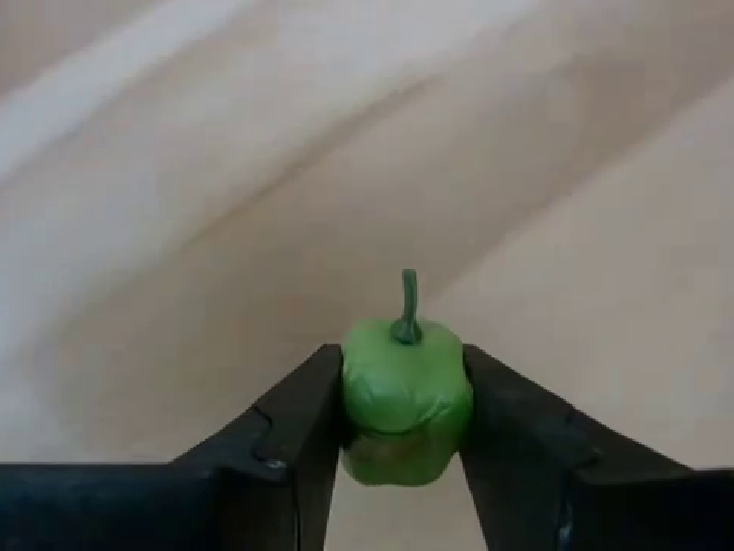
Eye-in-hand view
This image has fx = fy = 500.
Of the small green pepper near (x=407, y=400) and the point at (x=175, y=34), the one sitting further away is the point at (x=175, y=34).
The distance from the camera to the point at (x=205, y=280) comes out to 11.6 cm.
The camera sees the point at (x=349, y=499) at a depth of 13.4 cm.
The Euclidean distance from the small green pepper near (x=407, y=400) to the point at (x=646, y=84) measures 11.4 cm.
